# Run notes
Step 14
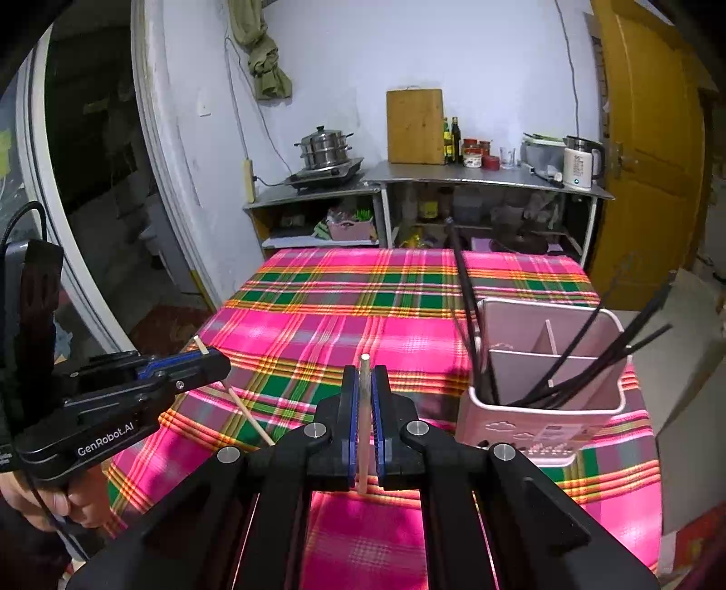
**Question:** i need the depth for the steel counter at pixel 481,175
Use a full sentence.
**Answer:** From the viewpoint of this photo, the steel counter at pixel 481,175 is 108 centimeters away.

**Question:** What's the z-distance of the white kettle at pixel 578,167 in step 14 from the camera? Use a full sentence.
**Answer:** Judging by eye, the white kettle at pixel 578,167 in step 14 is 80 centimeters from the camera.

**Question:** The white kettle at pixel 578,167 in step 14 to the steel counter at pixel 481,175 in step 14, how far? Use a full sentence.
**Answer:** A straight line from the white kettle at pixel 578,167 in step 14 to the steel counter at pixel 481,175 in step 14 would be 47 centimeters long.

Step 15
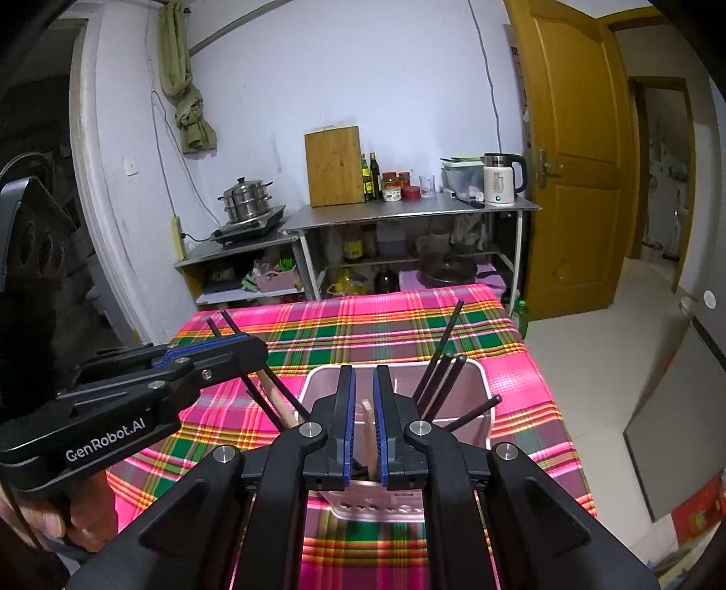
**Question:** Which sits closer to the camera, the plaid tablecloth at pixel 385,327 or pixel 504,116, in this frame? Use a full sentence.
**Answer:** Between the plaid tablecloth at pixel 385,327 and pixel 504,116, the one more in the foreground is the plaid tablecloth at pixel 385,327.

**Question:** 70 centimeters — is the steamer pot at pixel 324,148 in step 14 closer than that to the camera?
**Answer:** No

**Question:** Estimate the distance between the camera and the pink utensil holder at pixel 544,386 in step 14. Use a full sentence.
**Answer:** From the lens, the pink utensil holder at pixel 544,386 in step 14 is about 20 centimeters away.

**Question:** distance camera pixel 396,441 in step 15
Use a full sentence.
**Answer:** In camera coordinates, pixel 396,441 in step 15 has a depth of 8 centimeters.

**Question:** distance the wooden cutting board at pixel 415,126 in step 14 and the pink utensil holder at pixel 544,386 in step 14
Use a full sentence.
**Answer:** The pink utensil holder at pixel 544,386 in step 14 lies at a distance from the wooden cutting board at pixel 415,126 in step 14 of about 149 centimeters.

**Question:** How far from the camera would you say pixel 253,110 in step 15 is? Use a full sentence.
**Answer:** Measured from the camera, pixel 253,110 in step 15 is 126 centimeters away.

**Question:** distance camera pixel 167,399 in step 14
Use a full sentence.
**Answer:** The estimated depth of pixel 167,399 in step 14 from the camera is 11 centimeters.

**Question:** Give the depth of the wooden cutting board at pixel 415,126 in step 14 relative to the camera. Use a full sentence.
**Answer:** The distance from the camera to the wooden cutting board at pixel 415,126 in step 14 is 126 centimeters.

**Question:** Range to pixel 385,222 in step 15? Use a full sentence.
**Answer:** The distance between the lens and pixel 385,222 in step 15 is 148 centimeters.

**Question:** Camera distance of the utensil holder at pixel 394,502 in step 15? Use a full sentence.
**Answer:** Relative to the camera, the utensil holder at pixel 394,502 in step 15 sits at a depth of 19 centimeters.

